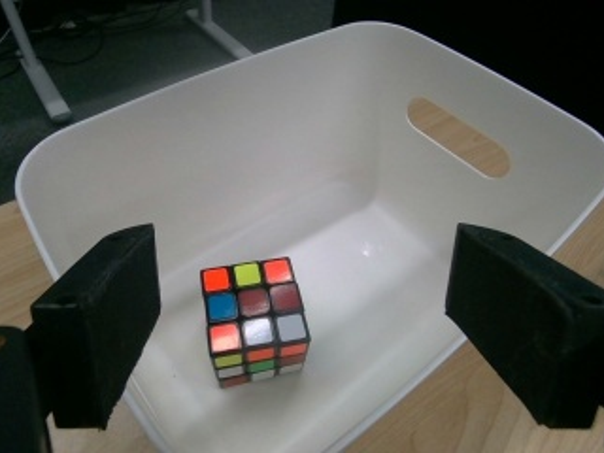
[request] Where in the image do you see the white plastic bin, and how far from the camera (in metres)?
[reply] (316, 121), 0.315 m
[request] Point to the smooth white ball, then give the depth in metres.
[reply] Not found
